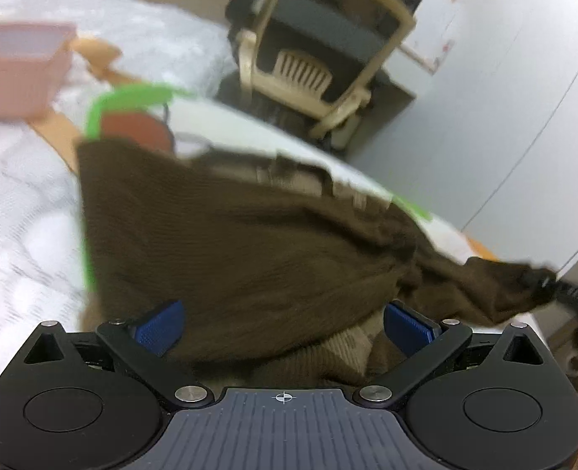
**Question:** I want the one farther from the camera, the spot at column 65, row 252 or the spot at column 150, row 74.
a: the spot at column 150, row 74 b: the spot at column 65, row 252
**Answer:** a: the spot at column 150, row 74

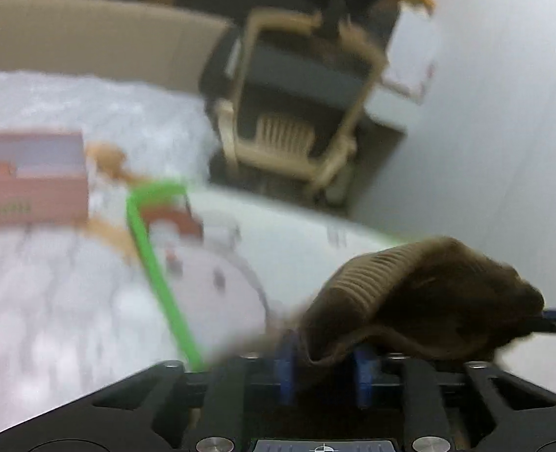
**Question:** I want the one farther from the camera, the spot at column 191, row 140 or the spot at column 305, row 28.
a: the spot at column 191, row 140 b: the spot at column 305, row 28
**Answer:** b: the spot at column 305, row 28

